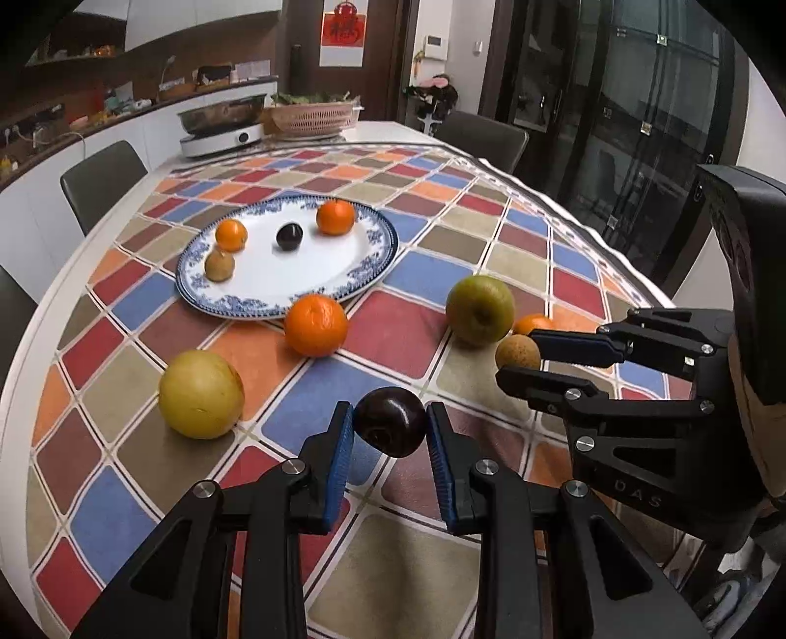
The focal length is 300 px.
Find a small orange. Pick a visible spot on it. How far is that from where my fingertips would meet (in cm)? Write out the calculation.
Where the fingertips would meet: pixel (389, 413), depth ≈ 13.1 cm
Small orange: pixel (315, 322), depth ≈ 17.3 cm
Ahead = object depth − fingertip depth = 17.3 − 13.1 = 4.2 cm
Right of the fingertips ≈ -4.3 cm
Down from the fingertips ≈ -4.2 cm
Total distance = √(ahead² + right² + down²) = √(4.2² + (-4.3)² + (-4.2)²) = 7.3 cm
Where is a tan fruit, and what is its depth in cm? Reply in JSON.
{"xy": [517, 349], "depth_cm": 15.6}
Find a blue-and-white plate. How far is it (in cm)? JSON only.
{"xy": [334, 267], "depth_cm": 25.9}
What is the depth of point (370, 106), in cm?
190.3
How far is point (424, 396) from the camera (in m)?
0.181
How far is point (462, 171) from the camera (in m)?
0.540
